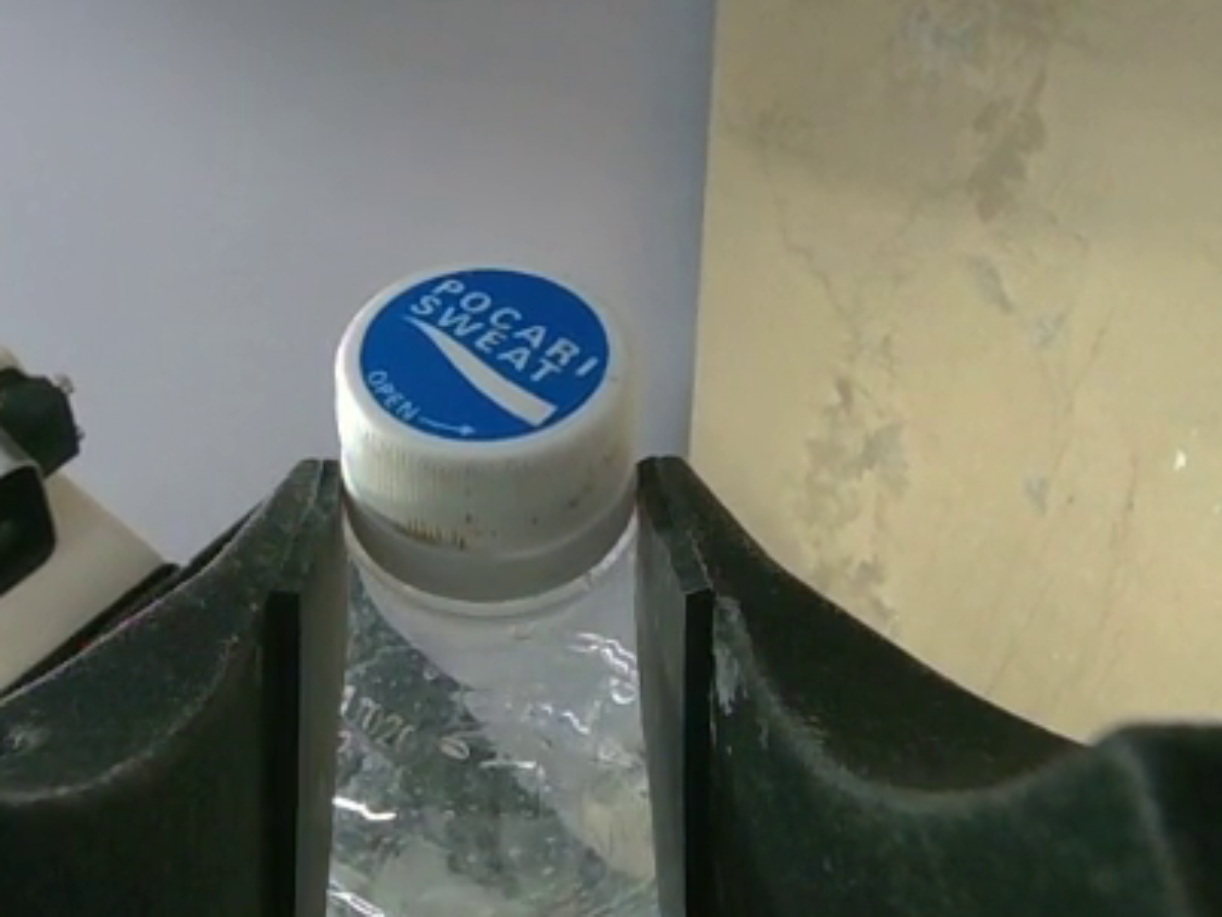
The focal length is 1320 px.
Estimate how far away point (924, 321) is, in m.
0.638
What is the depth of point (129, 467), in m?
0.839
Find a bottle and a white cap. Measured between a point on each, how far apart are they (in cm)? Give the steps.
Bottle: pixel (489, 906), depth ≈ 14.1 cm
White cap: pixel (479, 373), depth ≈ 12.5 cm
Difference across the image ≈ 5.8 cm
Depth difference = 14.1 - 12.5 = 1.6 cm
Total distance = √(difference across the image² + depth difference²) = √(5.8² + 1.6²) = 6.0 cm
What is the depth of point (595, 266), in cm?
87.8
